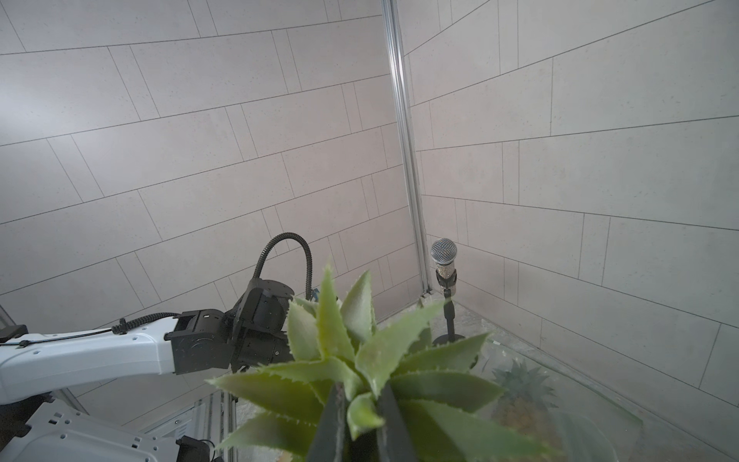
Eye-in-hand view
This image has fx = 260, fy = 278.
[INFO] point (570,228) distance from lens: 491 mm.
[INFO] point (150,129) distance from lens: 568 mm.
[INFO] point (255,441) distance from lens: 83 mm.
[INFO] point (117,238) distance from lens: 585 mm.
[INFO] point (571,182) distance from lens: 465 mm.
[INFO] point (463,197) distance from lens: 698 mm.
